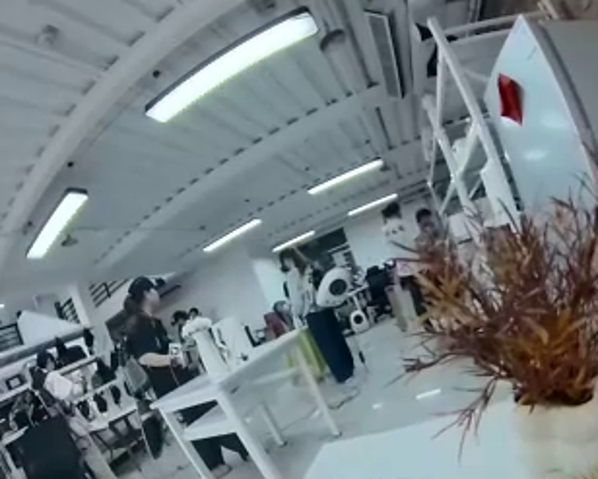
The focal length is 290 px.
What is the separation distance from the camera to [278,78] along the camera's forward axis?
2.809m

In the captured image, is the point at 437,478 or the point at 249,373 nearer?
the point at 437,478

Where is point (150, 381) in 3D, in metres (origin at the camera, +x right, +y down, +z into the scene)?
(-1.031, 0.849, 1.801)

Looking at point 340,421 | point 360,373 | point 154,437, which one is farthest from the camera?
point 360,373

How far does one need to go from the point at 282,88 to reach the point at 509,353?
322.4 centimetres

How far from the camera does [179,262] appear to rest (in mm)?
5432

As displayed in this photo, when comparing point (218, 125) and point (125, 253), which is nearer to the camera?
point (218, 125)

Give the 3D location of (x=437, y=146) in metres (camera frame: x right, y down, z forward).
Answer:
(1.164, -0.890, 2.488)

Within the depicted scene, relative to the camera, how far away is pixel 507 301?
14.0cm

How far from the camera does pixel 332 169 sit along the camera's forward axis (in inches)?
183.53

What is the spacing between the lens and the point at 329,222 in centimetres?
471.6

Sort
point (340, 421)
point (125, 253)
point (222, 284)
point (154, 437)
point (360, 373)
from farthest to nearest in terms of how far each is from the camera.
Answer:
point (222, 284)
point (125, 253)
point (360, 373)
point (340, 421)
point (154, 437)

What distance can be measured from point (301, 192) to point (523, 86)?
4186 millimetres

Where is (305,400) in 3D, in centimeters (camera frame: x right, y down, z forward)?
(-0.1, 163.2, 276.4)

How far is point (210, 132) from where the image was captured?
3.257 metres

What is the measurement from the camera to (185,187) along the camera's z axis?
410.0cm

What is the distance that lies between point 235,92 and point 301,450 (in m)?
3.038

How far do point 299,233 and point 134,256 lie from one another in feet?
8.879

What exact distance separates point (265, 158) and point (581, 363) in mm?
3843

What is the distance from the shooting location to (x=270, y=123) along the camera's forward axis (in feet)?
11.358

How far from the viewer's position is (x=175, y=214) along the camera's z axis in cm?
428.9

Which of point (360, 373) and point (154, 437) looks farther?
point (360, 373)

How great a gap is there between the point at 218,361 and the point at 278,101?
2.649 metres
